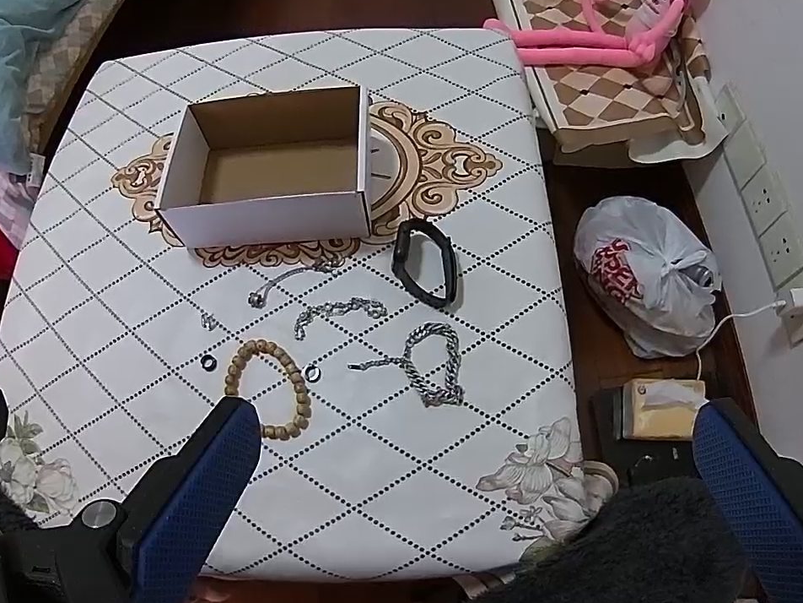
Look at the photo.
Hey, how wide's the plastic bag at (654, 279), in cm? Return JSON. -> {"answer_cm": 19.1}
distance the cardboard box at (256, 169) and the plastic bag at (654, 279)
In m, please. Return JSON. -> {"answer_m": 0.569}
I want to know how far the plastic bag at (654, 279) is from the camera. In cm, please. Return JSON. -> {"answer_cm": 75.0}
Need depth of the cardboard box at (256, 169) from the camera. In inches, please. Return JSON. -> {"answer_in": 18.5}
